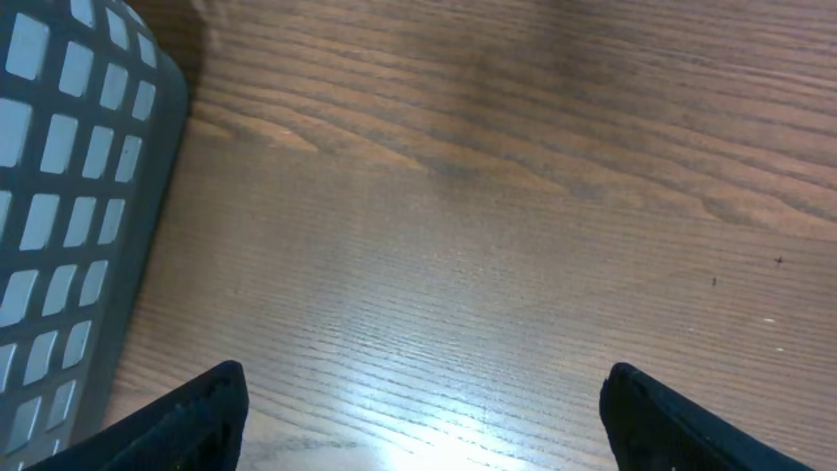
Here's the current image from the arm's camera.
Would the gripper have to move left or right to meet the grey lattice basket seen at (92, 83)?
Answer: left
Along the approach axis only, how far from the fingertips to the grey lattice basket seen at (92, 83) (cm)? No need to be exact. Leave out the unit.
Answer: 14
